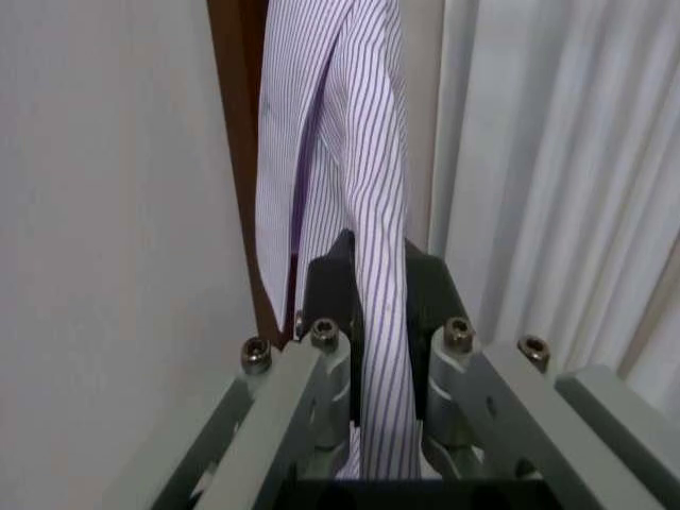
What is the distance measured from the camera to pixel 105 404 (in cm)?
34.1

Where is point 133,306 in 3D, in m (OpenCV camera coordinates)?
(-0.199, 0.036, 0.334)

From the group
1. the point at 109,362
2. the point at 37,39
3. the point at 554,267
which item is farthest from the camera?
the point at 554,267

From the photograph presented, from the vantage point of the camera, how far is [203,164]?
346 mm

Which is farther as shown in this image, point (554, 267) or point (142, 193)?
point (554, 267)

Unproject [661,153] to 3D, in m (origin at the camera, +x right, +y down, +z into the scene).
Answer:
(0.380, -0.092, 0.401)

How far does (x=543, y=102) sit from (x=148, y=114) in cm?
44.9

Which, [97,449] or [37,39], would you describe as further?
[97,449]

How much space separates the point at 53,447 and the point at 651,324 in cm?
68.8

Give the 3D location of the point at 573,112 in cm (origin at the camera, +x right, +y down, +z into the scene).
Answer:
(28.8, -13.3, 41.7)

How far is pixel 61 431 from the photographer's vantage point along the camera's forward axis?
0.32 meters

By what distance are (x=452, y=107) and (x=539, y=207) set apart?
163 millimetres

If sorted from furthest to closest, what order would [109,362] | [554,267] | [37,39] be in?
[554,267] → [109,362] → [37,39]

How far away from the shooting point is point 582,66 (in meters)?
0.40

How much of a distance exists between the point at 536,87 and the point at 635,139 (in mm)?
117

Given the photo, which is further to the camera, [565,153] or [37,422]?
[565,153]

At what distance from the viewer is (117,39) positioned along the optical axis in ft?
0.89

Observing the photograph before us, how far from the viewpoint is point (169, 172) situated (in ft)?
1.07

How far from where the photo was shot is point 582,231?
0.45 meters

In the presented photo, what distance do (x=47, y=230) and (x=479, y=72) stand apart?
0.50 metres

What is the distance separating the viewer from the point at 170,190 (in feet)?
1.08

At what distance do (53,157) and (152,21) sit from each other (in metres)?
0.11

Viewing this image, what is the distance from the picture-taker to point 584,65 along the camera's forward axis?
398 millimetres
